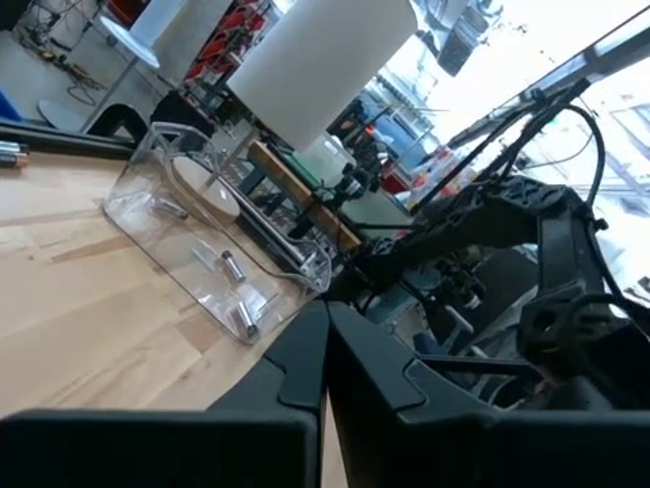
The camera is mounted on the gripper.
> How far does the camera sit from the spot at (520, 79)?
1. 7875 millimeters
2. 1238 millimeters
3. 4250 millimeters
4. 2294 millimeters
3
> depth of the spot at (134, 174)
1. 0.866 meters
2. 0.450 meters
2
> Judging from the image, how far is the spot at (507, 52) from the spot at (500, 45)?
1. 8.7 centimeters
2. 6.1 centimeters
1
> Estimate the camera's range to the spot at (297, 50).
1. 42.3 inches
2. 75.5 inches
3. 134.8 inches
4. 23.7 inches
4
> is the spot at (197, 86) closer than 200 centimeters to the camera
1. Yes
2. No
2
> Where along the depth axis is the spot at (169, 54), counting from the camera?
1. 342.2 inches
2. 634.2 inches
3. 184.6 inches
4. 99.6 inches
3
